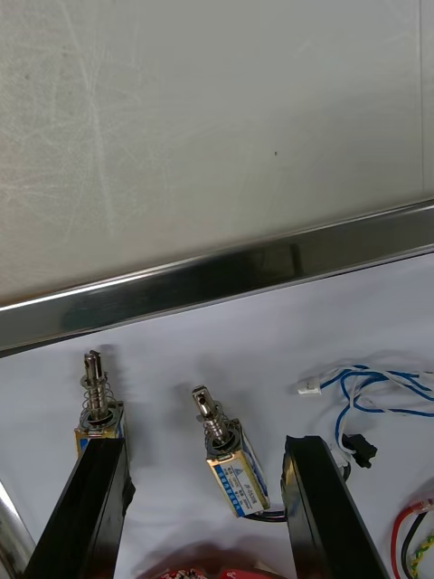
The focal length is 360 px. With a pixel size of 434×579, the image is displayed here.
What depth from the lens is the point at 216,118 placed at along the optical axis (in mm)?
103

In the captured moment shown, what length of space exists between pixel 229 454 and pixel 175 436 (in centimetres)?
2.6

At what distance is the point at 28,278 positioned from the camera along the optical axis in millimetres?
114

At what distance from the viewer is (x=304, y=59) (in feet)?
0.326

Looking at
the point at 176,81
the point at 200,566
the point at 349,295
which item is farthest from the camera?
the point at 200,566

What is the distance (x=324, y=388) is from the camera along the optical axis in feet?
0.429

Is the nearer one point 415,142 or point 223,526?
point 415,142

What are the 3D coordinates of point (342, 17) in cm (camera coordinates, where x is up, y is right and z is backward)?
(7.3, 3.7, -9.7)

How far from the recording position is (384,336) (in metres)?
0.125

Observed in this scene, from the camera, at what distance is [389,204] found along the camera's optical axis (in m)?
0.113

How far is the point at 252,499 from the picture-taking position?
12.2cm

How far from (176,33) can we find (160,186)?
1.62 inches

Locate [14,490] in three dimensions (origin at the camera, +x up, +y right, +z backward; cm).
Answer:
(-8.2, -7.6, -13.7)

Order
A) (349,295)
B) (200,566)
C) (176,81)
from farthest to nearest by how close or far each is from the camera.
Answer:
(200,566) > (349,295) > (176,81)

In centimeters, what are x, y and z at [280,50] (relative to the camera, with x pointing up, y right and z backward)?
(6.5, 2.0, -9.8)

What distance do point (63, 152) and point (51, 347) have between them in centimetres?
6.4

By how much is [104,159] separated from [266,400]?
0.325 ft

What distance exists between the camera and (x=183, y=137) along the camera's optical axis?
0.341 feet

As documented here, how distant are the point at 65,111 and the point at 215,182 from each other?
0.047 metres

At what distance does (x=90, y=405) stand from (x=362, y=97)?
128 millimetres

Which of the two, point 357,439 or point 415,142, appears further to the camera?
point 357,439

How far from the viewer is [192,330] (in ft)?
0.397
